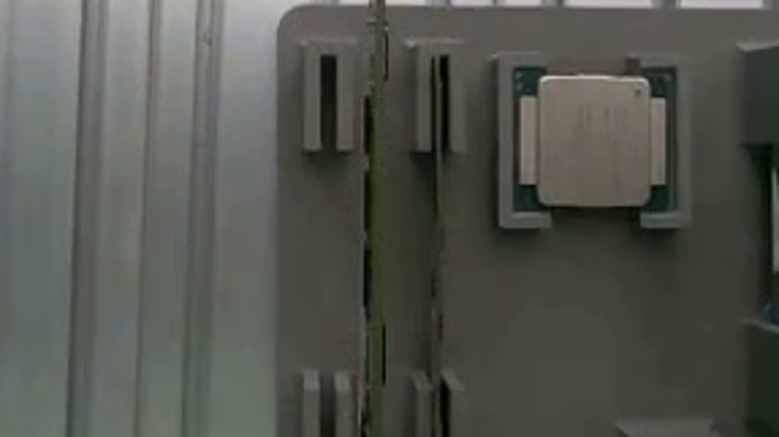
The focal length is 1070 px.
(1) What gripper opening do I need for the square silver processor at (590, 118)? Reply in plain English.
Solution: The square silver processor at (590, 118) measures 0.039 m across.
